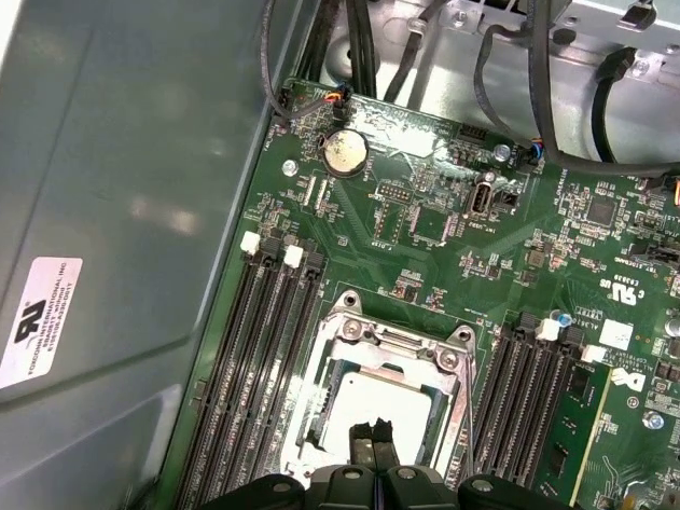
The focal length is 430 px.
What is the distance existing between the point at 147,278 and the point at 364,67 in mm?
150

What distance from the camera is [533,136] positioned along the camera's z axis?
21.6 cm

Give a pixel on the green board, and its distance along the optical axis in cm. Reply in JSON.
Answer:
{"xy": [426, 229], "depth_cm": 20.2}

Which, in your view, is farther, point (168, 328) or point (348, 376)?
point (348, 376)

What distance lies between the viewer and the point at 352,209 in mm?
204

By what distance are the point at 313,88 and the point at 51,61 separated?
0.142 meters

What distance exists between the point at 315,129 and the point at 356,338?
10.1cm

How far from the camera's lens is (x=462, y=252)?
0.659ft

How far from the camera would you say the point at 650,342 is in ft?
0.638

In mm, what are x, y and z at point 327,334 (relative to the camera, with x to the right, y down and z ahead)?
(-6, 37, 200)

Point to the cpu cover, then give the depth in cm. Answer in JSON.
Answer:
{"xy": [388, 346], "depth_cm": 19.5}

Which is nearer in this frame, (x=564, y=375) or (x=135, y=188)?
(x=135, y=188)

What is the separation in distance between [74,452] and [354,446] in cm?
8.7

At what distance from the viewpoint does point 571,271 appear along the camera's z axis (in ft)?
0.650

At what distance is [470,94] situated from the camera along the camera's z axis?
219 millimetres

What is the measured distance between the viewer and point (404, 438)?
0.624 feet

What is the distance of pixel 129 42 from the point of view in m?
0.101

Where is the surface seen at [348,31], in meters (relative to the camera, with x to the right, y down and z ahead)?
(0.005, -0.116, 0.223)

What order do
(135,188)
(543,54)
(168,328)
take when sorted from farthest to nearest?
1. (168,328)
2. (543,54)
3. (135,188)
